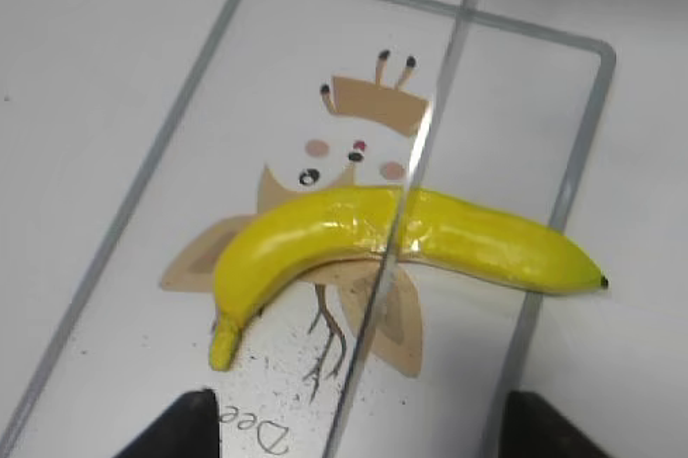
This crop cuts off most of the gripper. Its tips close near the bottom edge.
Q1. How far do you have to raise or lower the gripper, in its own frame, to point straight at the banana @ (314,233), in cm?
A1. 2.8 down

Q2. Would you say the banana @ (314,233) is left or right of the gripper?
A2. left

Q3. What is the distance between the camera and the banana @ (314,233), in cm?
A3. 31.9

